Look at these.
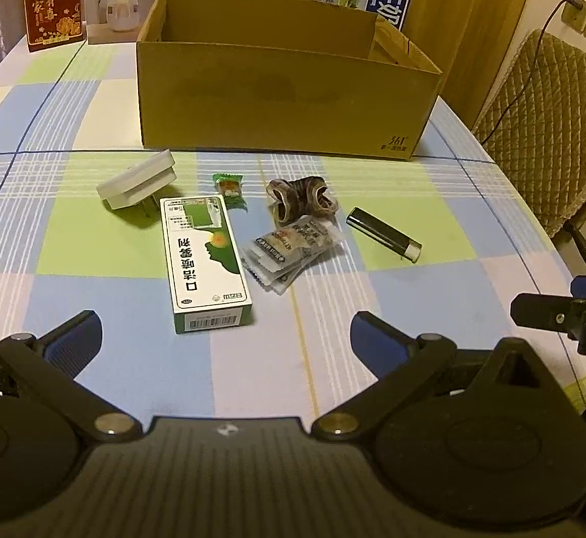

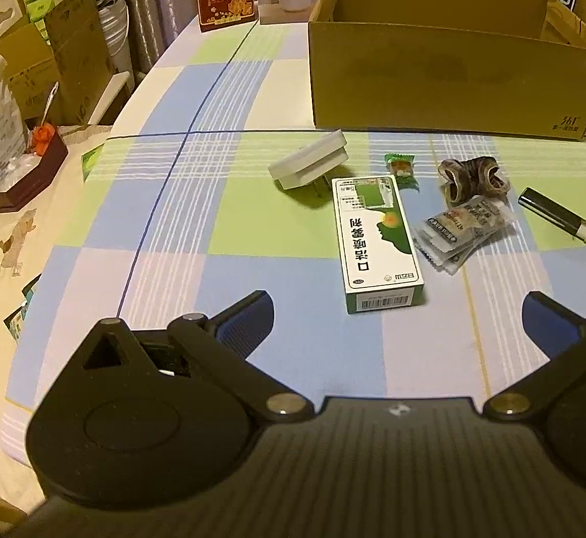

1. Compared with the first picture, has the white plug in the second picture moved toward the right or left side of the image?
right
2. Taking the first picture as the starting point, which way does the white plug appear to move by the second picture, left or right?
right
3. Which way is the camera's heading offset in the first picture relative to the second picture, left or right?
right
